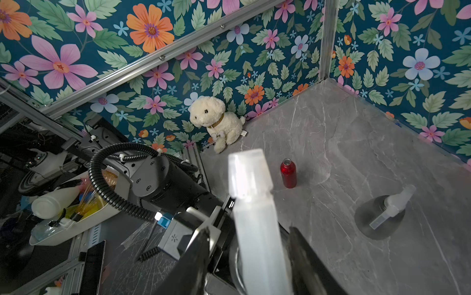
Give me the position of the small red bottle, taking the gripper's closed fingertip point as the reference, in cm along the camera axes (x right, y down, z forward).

(13.3, 1.4, 39.2)

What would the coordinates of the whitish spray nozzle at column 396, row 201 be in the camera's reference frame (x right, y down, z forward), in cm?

(28.8, 10.1, 31.1)

